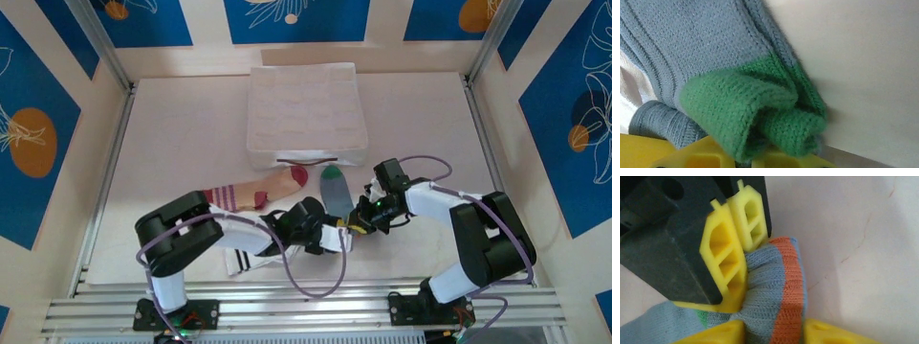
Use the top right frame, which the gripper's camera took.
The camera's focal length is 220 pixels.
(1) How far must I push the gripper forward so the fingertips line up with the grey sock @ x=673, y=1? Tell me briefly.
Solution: It's 1.7 centimetres.
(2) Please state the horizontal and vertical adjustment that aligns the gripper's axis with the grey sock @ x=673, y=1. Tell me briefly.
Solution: 2.7 centimetres left and 5.5 centimetres up, roughly.
